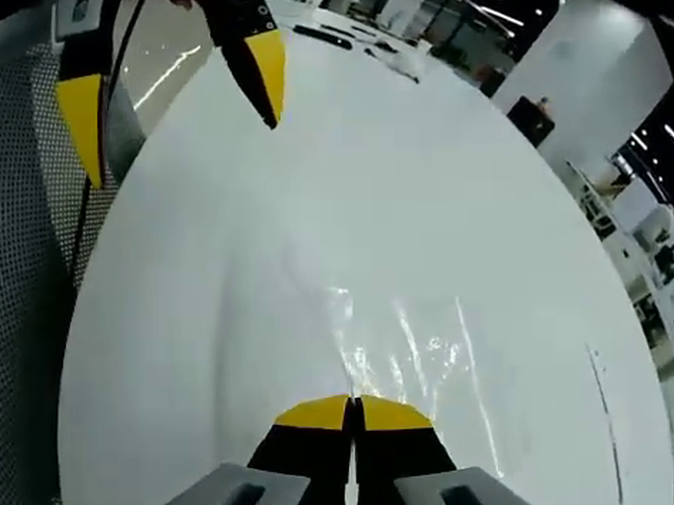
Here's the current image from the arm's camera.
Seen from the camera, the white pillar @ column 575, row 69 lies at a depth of 150 centimeters.
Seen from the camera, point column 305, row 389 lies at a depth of 16 centimeters.
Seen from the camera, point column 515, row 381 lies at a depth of 23 centimeters.
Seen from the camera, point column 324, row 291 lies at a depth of 21 centimeters.
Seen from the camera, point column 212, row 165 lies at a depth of 24 centimeters.
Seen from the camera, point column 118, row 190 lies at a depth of 18 centimeters.
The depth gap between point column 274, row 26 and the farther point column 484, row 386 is 10 centimeters.
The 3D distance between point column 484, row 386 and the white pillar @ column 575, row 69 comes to 271 centimeters.
